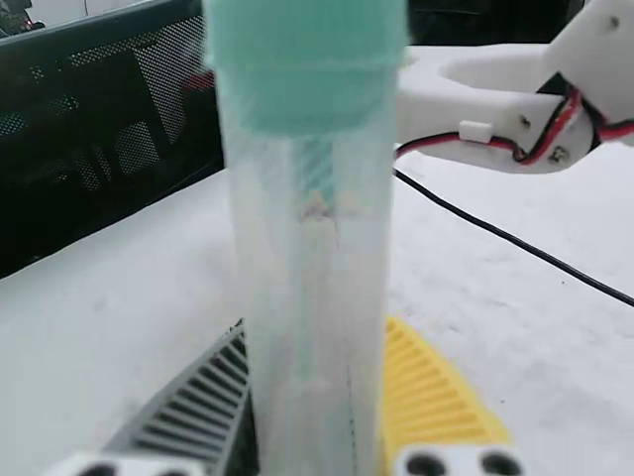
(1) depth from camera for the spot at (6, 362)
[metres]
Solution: 0.344
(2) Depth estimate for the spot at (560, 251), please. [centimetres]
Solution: 31.6
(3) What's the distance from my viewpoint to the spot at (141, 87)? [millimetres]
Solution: 567
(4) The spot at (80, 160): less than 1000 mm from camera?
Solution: yes
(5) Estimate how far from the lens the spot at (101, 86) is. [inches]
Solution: 20.9
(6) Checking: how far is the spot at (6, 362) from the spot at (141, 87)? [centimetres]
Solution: 36.3
